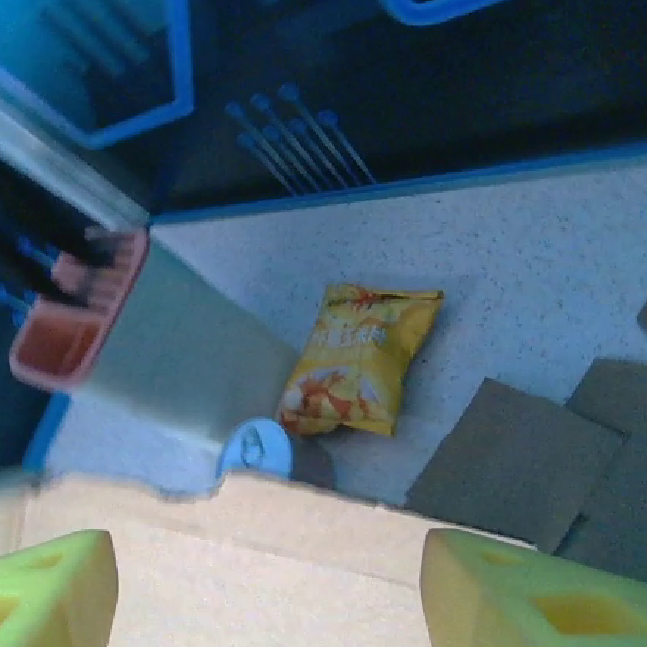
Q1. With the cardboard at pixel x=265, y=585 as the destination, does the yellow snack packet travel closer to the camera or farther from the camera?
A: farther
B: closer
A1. B

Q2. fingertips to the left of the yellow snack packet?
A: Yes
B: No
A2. A

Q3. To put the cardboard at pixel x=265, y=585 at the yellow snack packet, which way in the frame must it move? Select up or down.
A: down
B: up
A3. B

